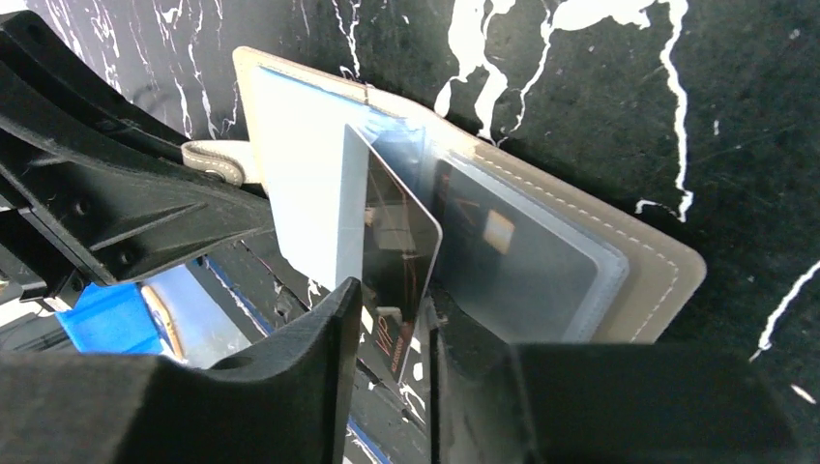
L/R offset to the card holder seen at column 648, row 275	58 millimetres right
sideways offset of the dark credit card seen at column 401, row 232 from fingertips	5 millimetres right
